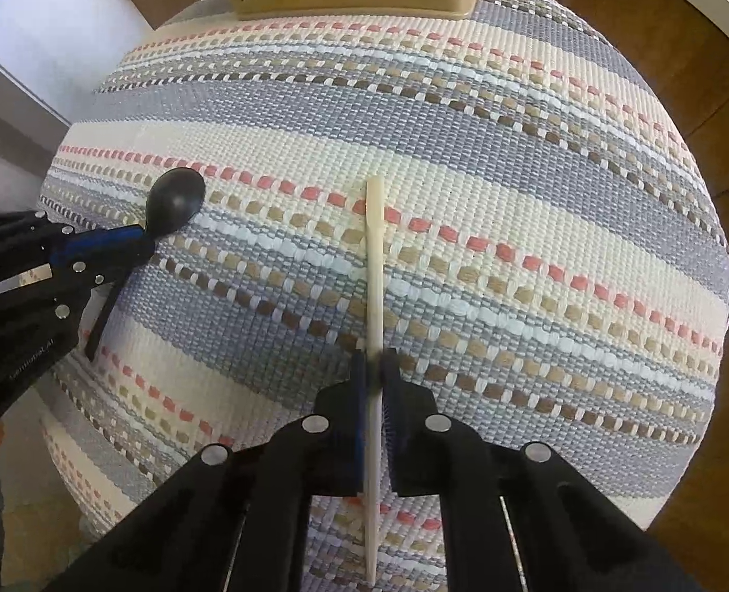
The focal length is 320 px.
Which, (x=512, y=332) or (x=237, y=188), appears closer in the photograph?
(x=512, y=332)

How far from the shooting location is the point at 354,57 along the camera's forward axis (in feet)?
0.464

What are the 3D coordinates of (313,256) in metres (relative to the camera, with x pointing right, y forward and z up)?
(-0.021, 0.131, 0.016)

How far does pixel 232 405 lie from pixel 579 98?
0.767ft

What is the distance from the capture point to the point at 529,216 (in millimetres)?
121

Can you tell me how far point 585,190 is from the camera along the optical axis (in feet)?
0.389

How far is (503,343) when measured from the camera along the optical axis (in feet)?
0.387

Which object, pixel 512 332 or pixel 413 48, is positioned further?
pixel 413 48

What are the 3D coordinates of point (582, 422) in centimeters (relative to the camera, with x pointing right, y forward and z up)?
(9.4, 10.9, -5.6)

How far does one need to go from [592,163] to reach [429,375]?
0.421ft

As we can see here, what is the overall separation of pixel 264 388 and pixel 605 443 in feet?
0.513

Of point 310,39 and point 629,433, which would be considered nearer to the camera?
point 629,433

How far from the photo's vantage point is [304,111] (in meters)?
0.140

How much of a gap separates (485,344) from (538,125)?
109mm

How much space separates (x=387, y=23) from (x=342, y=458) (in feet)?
0.708

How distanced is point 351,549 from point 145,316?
0.496 feet

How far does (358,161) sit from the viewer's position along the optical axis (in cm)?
13.3

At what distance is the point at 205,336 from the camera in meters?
0.133

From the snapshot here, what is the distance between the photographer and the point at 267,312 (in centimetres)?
13.1

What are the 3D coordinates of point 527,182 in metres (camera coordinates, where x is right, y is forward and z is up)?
(0.072, 0.123, 0.050)

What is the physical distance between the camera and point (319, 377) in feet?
0.410
